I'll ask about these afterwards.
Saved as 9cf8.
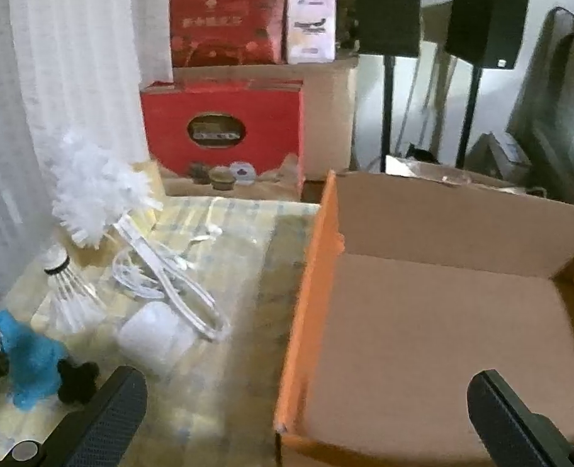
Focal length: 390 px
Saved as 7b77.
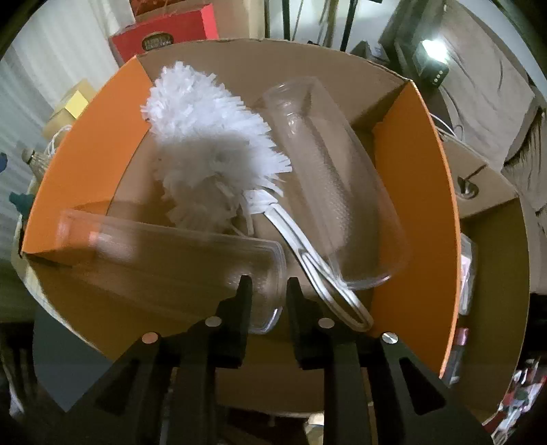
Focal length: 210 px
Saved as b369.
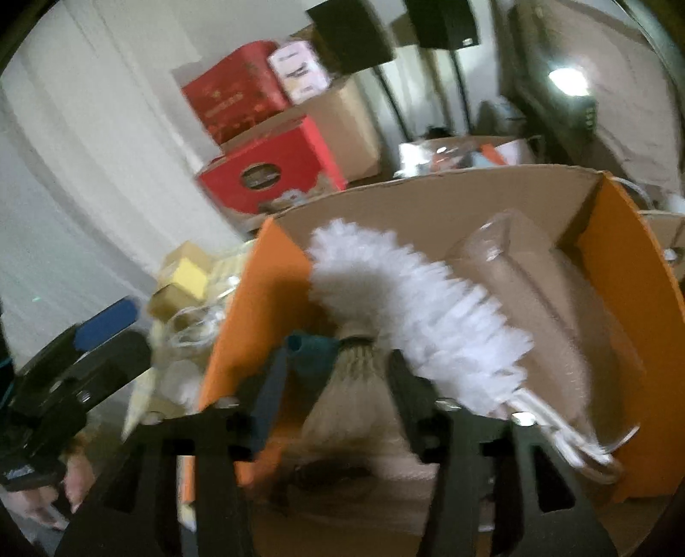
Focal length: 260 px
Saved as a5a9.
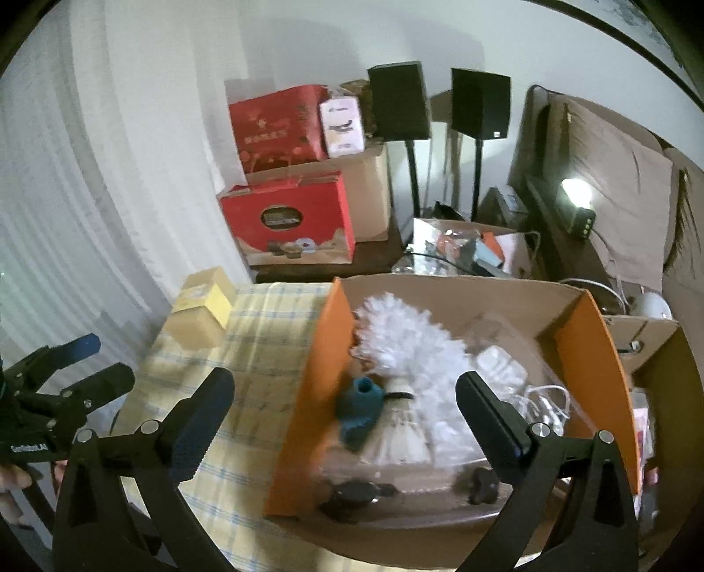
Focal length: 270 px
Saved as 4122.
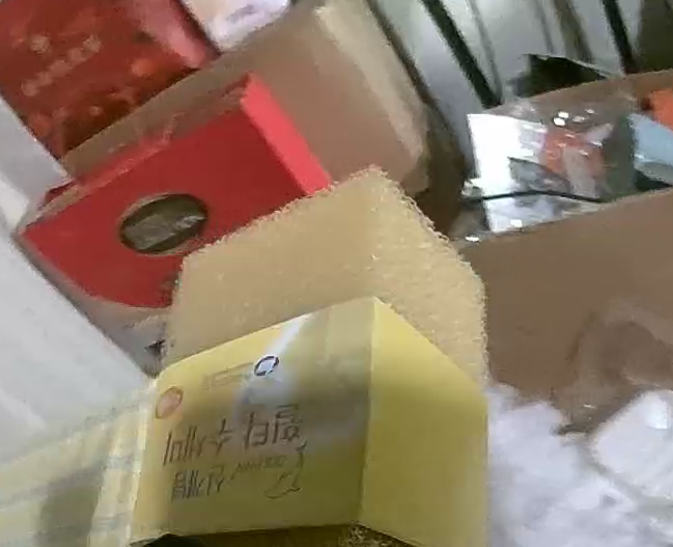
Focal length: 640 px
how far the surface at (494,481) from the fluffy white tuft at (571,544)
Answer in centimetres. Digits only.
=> 3.6
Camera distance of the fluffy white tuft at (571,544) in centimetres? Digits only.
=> 17.3
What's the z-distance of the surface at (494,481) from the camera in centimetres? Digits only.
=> 20.0
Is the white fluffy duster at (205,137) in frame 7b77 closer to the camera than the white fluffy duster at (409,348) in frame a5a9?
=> Yes.
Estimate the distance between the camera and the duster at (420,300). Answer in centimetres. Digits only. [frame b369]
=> 15.8
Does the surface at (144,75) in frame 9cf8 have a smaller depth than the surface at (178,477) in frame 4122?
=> No.
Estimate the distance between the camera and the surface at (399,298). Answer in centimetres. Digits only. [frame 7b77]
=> 12.1
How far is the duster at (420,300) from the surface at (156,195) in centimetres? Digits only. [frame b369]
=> 54.4
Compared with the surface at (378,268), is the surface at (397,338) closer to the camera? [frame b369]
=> Yes.
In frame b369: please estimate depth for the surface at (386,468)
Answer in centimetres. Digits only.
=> 15.0
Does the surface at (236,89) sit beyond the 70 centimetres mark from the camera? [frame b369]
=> No.
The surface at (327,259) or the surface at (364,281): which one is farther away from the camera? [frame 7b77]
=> surface at (327,259)
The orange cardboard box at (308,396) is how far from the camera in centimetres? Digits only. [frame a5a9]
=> 20.7
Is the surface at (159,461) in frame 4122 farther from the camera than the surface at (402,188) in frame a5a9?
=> No.
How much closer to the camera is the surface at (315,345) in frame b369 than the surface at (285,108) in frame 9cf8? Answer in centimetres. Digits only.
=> 49.8
